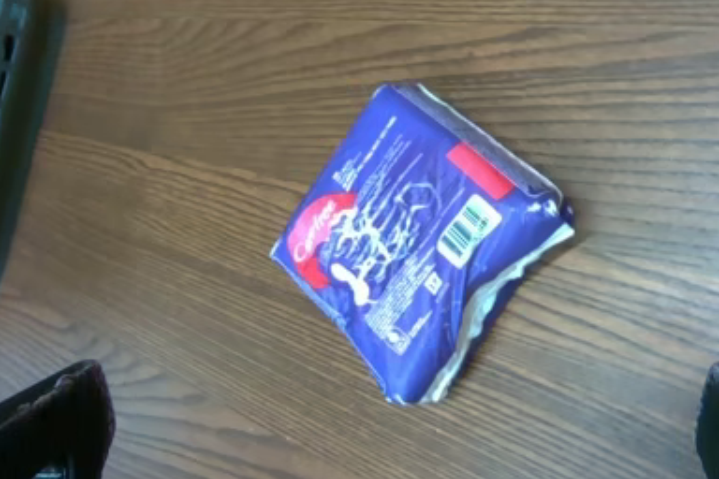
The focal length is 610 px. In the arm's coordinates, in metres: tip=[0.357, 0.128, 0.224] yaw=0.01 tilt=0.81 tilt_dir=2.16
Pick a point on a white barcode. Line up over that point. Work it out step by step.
White barcode: at (478, 219)
Spot straight below the gripper: (645, 341)
Error right in the picture ≈ -0.062 m
Error up in the picture ≈ 0.056 m
Picture right, in the arm's axes = (cos(yaw), sin(yaw)) = (cos(0.01), sin(0.01)) = (1.000, 0.010)
Picture up, in the arm's axes = (-sin(yaw), cos(yaw)) = (-0.010, 1.000)
Move = error right · picture right + error up · picture up = -0.062 · (1.000, 0.010) + 0.056 · (-0.010, 1.000) = (-0.063, 0.055) m
Target = tip + move = (0.357, 0.128) + (-0.063, 0.055) = (0.294, 0.183) m
Distance to move = √((-0.063)² + 0.055²) = 0.084 m
Lined up before moving (within 0.02 m)? 0.084 ≥ 0.02, so no
